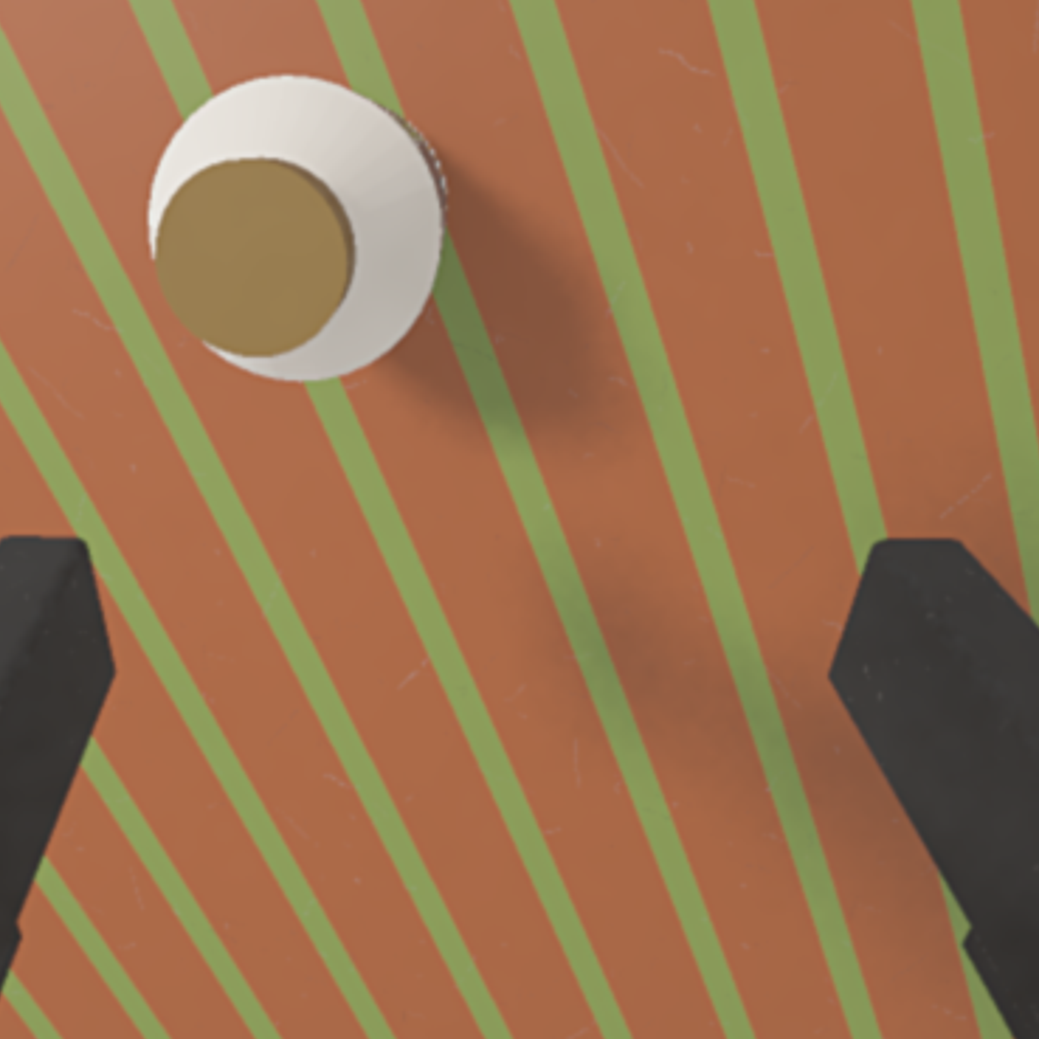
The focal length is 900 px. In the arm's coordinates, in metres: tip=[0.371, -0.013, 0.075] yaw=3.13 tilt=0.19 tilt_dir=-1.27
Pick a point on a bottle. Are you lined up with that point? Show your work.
Bottle: pixel (285, 235)
Spot straight below the gripper: (466, 344)
Offset right in the image ≈ -0.029 m
Offset up in the image ≈ 0.043 m
Image right, in the arm's axes = (cos(yaw), sin(yaw)) = (cos(3.13), sin(3.13)) = (-1.000, 0.012)
Image up, in the arm's axes = (-sin(yaw), cos(yaw)) = (-0.012, -1.000)
Move = offset right · image right + offset up · image up = -0.029 · (-1.000, 0.012) + 0.043 · (-0.012, -1.000) = (0.028, -0.043) m
Goal = tip + move = (0.371, -0.013) + (0.028, -0.043) = (0.399, -0.056) m
Distance to move = √(0.028² + (-0.043)²) = 0.051 m
Lined up (within 0.02 m)? 0.051 ≥ 0.02, so no
